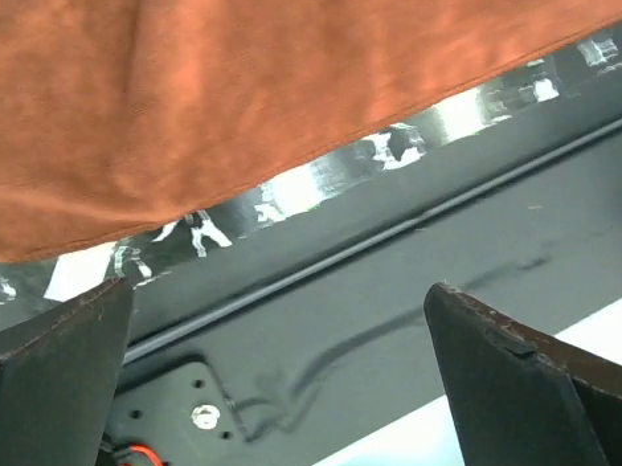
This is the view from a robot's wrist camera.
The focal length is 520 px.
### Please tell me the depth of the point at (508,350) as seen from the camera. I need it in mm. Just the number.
100

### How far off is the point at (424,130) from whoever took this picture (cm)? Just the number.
32.0

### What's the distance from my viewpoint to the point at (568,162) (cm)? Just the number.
35.3

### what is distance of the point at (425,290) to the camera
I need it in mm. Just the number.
344

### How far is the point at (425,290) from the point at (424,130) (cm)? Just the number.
10.4

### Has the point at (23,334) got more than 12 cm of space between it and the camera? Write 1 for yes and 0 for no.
0

